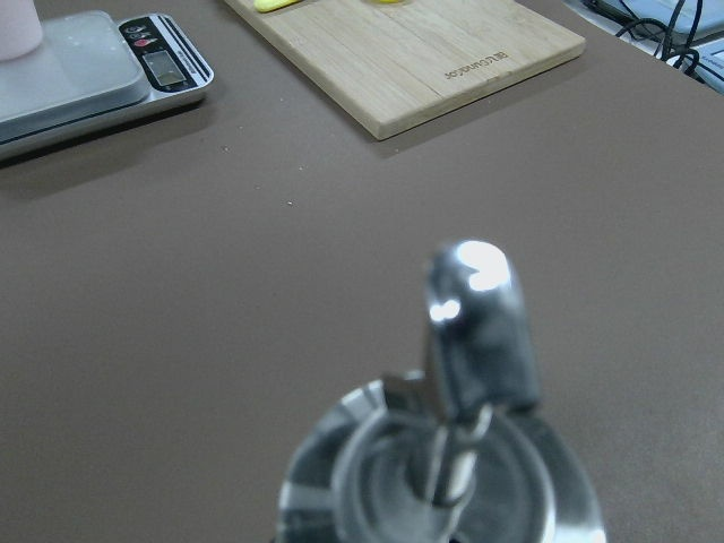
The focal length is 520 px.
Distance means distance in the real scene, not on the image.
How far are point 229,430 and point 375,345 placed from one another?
0.09m

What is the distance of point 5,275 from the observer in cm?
33.0

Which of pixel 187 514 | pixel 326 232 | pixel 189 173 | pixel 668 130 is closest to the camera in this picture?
pixel 187 514

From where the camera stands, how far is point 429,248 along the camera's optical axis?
0.35m

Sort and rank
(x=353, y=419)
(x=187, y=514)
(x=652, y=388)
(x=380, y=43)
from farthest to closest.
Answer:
(x=380, y=43)
(x=652, y=388)
(x=187, y=514)
(x=353, y=419)

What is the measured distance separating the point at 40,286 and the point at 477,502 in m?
0.29

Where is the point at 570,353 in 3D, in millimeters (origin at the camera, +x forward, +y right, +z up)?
(299, 118, -48)

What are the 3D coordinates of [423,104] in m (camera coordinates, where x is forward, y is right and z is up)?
(0.421, 0.048, 0.133)

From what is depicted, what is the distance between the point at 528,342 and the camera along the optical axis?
0.988 feet

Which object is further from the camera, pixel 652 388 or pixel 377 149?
pixel 377 149

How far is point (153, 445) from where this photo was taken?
26.5 centimetres

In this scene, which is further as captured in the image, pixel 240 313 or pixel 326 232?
pixel 326 232

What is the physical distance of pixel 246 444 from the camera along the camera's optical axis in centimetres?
26.5

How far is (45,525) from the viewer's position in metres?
0.24

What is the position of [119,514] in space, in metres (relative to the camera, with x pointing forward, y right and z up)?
(0.244, -0.114, -0.114)

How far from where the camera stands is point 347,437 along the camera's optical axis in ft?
0.70

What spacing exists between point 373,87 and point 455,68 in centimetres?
7.6

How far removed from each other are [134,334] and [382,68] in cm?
30.0

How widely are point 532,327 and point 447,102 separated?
0.21 metres

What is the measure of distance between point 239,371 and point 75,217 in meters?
0.18

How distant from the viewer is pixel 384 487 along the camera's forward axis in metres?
0.18

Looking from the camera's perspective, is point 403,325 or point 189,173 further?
point 189,173

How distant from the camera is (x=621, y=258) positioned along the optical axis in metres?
0.34
